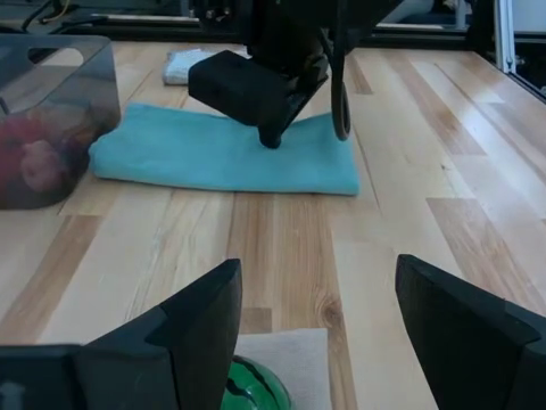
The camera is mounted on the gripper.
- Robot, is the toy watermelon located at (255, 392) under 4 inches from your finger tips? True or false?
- true
